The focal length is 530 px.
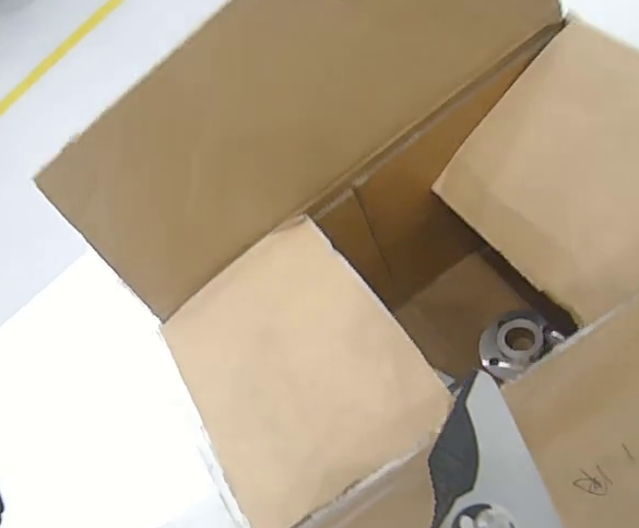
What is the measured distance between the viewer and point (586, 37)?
0.342 m

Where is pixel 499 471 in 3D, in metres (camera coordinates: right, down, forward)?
(0.033, 0.037, 0.098)

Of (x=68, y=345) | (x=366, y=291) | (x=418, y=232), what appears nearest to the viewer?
(x=366, y=291)

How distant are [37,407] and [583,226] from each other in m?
0.523

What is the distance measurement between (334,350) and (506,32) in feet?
0.684

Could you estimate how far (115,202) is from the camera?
11.48 inches

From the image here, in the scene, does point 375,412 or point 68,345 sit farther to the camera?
point 68,345

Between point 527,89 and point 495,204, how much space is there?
0.067m

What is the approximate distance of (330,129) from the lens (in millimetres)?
323

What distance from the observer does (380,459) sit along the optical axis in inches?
9.65

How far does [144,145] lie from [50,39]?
2.265 m

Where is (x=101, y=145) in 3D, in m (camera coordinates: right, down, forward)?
(-0.118, -0.066, 0.279)

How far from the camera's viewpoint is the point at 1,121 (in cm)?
196.0

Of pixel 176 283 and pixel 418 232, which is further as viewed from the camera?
pixel 418 232

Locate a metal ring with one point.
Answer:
[513, 341]

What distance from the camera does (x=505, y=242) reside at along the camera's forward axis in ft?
1.141

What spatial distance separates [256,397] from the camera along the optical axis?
0.918ft

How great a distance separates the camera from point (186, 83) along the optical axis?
28.4 cm
